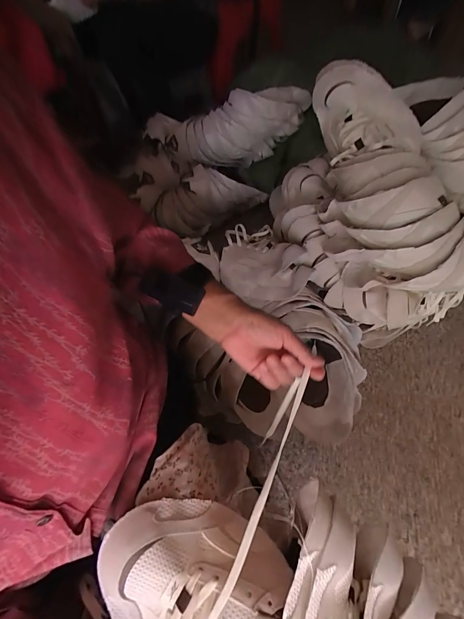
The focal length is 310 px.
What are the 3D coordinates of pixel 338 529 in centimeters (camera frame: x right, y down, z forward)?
(10.7, 22.2, 30.8)

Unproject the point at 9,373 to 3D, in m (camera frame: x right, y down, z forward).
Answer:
(-0.137, 0.039, 0.189)

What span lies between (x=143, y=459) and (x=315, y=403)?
1.284ft

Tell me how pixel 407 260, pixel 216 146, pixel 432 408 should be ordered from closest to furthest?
pixel 407 260
pixel 432 408
pixel 216 146

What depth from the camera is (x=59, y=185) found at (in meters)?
0.201

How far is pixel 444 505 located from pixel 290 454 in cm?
36.0

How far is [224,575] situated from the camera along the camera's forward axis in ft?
0.982

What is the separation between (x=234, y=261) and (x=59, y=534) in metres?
0.515

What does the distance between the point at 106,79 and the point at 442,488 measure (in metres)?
1.488

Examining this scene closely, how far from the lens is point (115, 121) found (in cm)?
104.4

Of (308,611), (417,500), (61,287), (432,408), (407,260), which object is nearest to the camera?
(61,287)

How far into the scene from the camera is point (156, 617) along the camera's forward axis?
0.294 m

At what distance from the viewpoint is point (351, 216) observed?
546 millimetres

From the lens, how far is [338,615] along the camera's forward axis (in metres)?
0.298

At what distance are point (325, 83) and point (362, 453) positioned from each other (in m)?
0.784

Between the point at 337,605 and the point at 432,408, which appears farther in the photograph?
the point at 432,408

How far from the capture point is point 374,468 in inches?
28.69

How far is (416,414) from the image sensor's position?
793mm

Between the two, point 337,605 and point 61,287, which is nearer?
point 61,287

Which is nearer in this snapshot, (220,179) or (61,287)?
(61,287)

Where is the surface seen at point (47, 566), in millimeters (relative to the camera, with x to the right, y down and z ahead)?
(-179, 249, 297)

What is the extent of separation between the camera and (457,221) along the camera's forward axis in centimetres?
46.9

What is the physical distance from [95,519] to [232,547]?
0.146m
